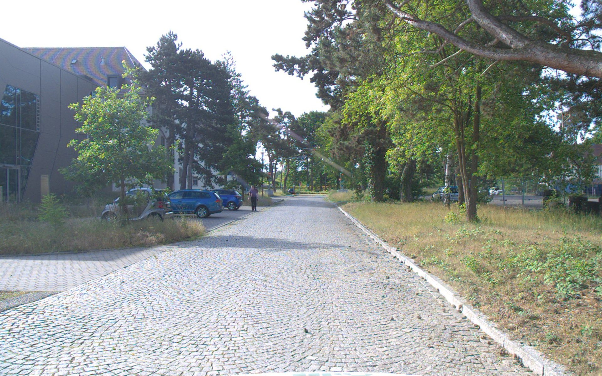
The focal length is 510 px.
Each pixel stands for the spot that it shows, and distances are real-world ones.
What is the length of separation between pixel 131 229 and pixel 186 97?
40015 mm

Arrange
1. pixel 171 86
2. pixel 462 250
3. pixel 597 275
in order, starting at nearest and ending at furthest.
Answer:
pixel 597 275
pixel 462 250
pixel 171 86

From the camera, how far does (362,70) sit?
548 inches

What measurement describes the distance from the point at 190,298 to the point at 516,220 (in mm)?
13725

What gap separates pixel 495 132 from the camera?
17.2 meters

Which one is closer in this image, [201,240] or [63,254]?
[63,254]

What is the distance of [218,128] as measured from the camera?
58.7 m

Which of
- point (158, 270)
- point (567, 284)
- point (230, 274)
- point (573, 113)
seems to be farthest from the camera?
point (573, 113)

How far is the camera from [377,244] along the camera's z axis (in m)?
14.5

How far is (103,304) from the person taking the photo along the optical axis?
267 inches

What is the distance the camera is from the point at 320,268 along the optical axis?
32.1 feet

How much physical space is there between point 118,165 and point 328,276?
409 inches

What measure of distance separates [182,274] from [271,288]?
2.15m

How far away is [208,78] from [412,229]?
164ft

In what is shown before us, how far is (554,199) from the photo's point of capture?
20.4 meters

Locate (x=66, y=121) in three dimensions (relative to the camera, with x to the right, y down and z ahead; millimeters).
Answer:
(-18404, -4633, 38987)

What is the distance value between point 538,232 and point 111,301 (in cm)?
1061

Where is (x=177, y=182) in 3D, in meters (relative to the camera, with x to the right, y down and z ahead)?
(-17.90, -0.29, 70.72)

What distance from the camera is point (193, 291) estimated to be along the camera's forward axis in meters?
7.56

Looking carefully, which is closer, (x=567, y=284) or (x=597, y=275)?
(x=567, y=284)

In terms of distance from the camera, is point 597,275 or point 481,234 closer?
point 597,275

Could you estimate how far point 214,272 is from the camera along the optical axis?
934 centimetres

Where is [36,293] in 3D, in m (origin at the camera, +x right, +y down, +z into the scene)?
(-4.03, 1.55, 7.57)
